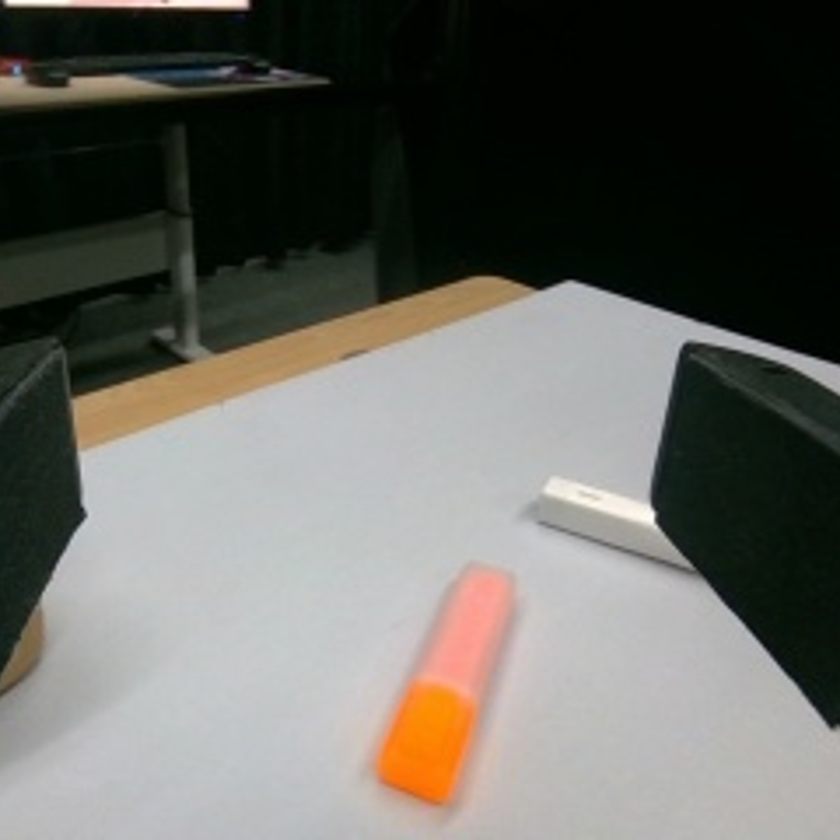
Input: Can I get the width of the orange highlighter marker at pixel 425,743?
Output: 2.7 centimeters
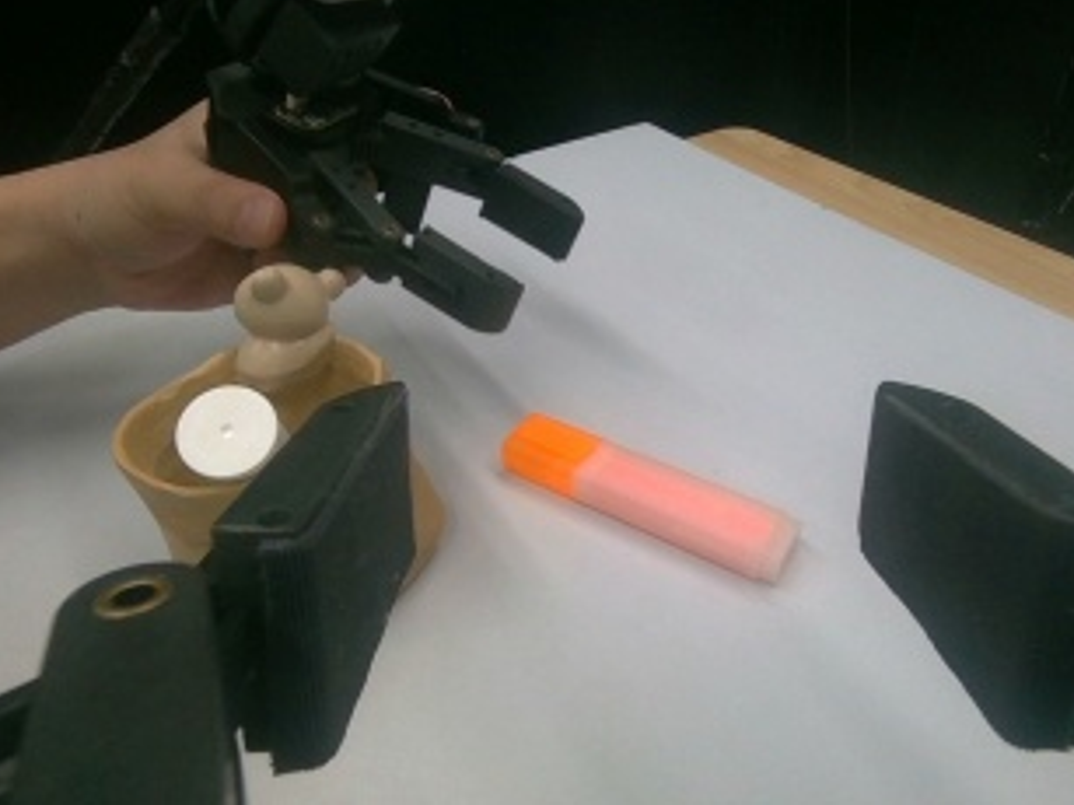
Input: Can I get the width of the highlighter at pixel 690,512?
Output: 2.6 centimeters
